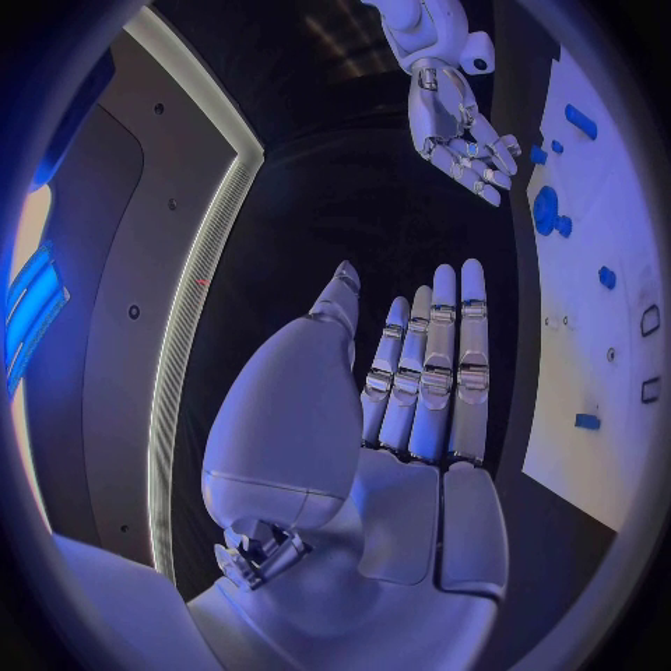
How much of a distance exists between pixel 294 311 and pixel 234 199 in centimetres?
96.8

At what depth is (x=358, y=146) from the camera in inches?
34.08

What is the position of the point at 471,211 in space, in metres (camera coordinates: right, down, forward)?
(0.535, -0.405, 0.601)

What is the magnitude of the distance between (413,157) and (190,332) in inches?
60.46

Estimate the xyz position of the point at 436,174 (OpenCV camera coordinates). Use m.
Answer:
(0.447, -0.597, 0.689)

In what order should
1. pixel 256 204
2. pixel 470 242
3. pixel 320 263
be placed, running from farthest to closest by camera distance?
pixel 256 204, pixel 320 263, pixel 470 242

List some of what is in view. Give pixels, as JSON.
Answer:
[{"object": "board", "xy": [622, 351]}]

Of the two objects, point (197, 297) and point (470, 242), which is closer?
point (470, 242)

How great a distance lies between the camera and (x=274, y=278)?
2.928 feet

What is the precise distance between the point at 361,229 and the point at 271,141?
40.43 inches

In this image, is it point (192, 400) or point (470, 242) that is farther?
point (192, 400)

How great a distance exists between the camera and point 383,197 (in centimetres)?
76.1

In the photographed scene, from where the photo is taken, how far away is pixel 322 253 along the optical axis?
82.0 cm

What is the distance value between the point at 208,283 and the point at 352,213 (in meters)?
1.015

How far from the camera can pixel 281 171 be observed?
1055mm

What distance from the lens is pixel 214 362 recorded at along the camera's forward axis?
37.68 inches

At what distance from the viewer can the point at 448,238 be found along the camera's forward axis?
2.089ft

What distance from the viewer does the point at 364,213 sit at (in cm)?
78.2
